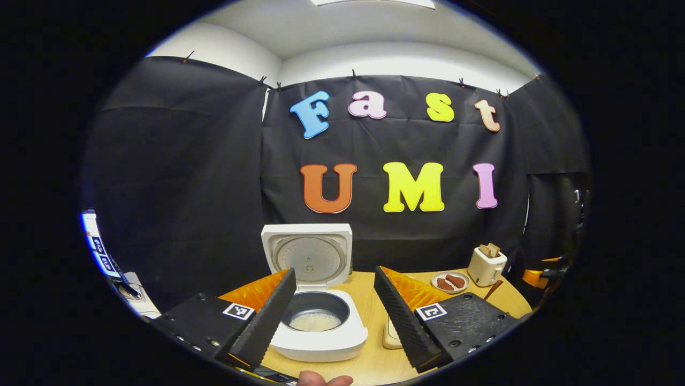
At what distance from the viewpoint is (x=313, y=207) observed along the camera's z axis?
93.5 cm

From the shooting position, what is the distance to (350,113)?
0.875m

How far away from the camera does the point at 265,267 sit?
89.3cm

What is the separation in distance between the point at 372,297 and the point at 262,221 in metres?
0.754

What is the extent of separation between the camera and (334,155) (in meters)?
0.910

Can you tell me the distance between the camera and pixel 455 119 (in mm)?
748

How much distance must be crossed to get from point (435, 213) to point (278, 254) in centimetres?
78.6

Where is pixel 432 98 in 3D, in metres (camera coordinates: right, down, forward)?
(0.549, -0.655, 0.764)

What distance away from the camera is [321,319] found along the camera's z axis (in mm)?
372

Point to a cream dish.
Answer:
(389,336)

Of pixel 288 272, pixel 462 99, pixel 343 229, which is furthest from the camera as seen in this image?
pixel 462 99

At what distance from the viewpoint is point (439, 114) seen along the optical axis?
30.26 inches

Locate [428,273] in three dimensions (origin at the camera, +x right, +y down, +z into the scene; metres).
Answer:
(0.433, 0.440, 0.688)

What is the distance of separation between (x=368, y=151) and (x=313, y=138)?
0.325 m

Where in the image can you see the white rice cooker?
(320,336)

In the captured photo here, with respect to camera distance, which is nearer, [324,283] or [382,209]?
[324,283]

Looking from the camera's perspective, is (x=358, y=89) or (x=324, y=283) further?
(x=358, y=89)

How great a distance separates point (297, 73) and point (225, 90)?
1.947ft

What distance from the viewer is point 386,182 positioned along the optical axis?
34.10 inches
